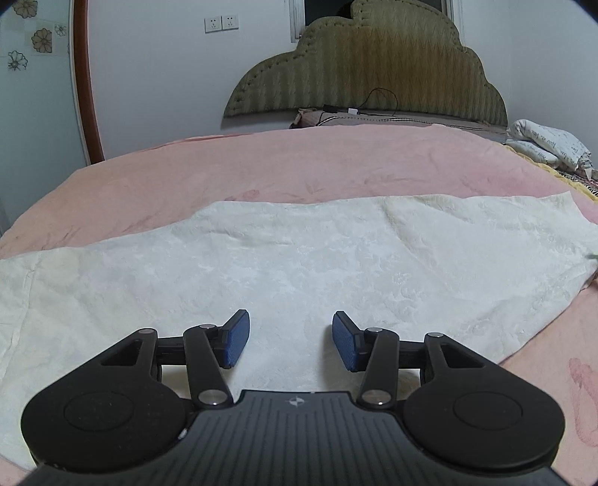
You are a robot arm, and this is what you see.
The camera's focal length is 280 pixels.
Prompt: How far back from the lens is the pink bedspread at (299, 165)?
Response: 46.7 centimeters

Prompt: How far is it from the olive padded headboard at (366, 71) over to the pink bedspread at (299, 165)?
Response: 119.2 centimeters

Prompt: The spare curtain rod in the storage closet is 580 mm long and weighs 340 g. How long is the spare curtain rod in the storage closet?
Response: The spare curtain rod is 580 mm long.

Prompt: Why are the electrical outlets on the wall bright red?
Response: The outlets on the wall are white, not bright red.

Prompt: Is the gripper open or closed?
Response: Open

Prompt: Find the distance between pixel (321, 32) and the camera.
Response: 110.3 centimeters

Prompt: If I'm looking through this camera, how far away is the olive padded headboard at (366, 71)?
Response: 123.7 centimeters

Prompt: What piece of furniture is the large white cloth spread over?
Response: A bed

